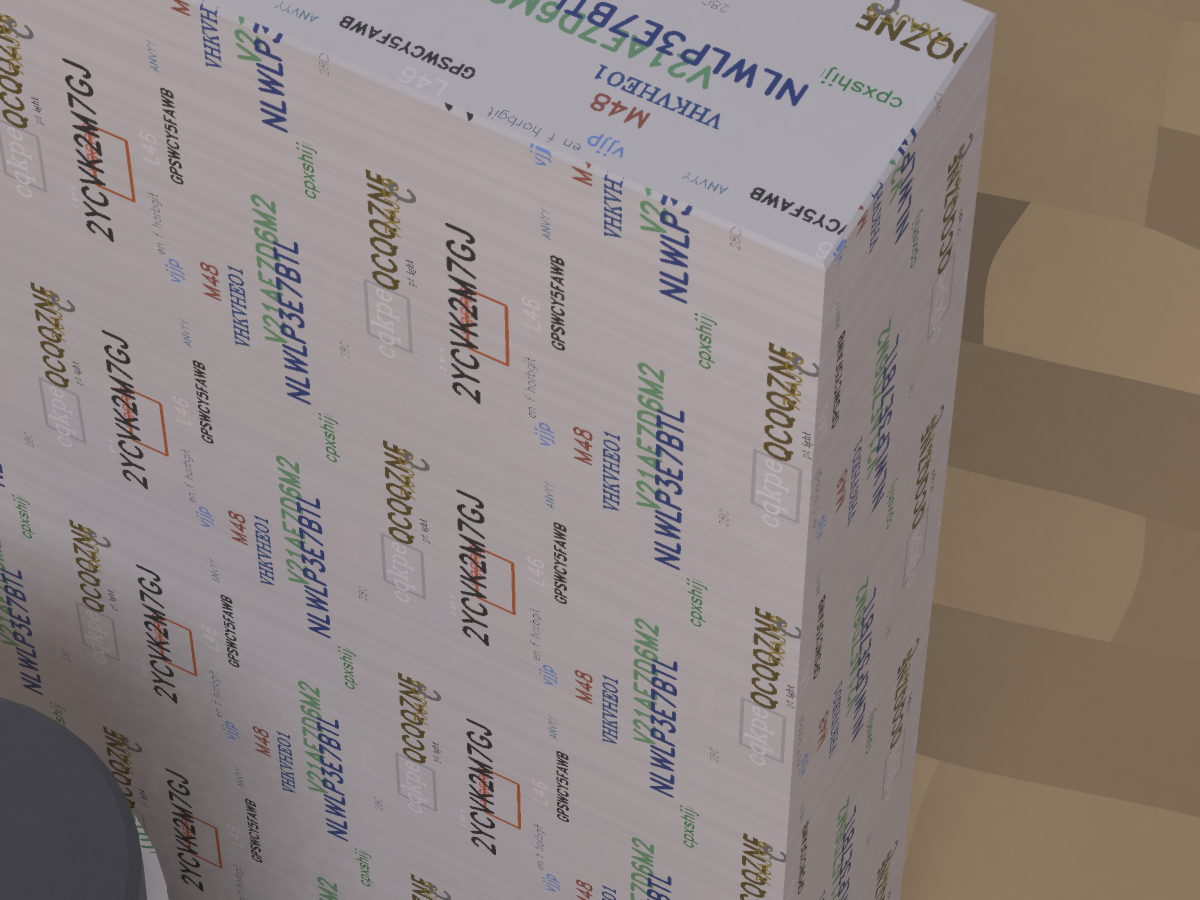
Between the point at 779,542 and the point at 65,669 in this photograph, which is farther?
the point at 65,669

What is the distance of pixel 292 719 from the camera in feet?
2.60

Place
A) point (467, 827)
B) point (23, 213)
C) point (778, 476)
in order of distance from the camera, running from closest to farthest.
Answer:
point (778, 476)
point (23, 213)
point (467, 827)

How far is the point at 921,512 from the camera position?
0.73 m

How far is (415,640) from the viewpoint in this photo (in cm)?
74.9

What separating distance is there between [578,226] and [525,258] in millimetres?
15

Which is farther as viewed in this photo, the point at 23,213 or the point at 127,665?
the point at 127,665

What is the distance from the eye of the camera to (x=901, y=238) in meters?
0.65

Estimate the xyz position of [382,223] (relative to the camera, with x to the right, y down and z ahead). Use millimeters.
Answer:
(-32, -34, 661)

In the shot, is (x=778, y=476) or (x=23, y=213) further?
(x=23, y=213)

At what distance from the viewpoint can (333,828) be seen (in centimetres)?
81.7

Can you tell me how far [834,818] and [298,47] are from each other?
0.633 feet

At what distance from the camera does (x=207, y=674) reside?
2.613 feet

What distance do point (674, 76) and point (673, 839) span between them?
0.17 metres

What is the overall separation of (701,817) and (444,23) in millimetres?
166

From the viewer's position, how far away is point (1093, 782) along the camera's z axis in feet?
2.95

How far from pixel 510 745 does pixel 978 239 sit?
26.3 centimetres

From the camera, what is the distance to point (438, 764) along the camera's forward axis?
778 millimetres

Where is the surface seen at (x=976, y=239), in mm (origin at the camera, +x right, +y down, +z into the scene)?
(84, -47, 982)

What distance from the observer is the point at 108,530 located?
77.5 cm

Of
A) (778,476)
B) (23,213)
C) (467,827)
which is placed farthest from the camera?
(467,827)

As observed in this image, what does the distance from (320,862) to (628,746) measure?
11.0cm

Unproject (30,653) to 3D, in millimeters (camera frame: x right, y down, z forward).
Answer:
(-106, 38, 826)
